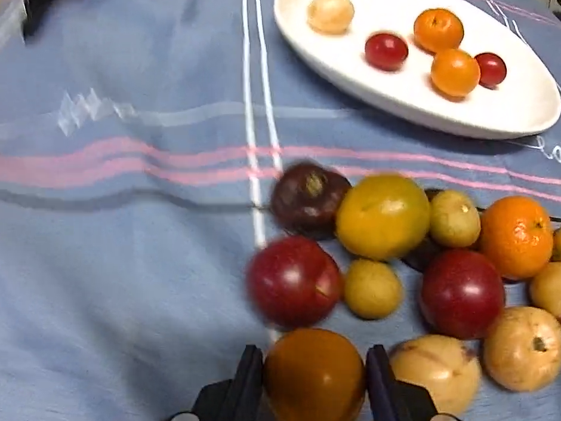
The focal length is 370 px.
If fog creeps into the image from the bottom edge, which of the pale yellow fruit @ x=437, y=362 or the orange fruit @ x=516, y=239 is swallowed first?
the pale yellow fruit
Of the red cherry-like fruit @ x=294, y=282 or the orange fruit @ x=516, y=239, which would a right-moving sweep hit last?
the orange fruit
Suppose the picture is drawn on a screen starting at its bottom row. Which shows up first, the pale yellow fruit @ x=437, y=362 or the orange fruit @ x=516, y=239?
the pale yellow fruit
Suppose someone exchanges the positions of the red cherry-like fruit @ x=294, y=282 and the orange fruit @ x=516, y=239; where would the orange fruit @ x=516, y=239 sit relative to the red cherry-like fruit @ x=294, y=282 in the photo, right or left?
left
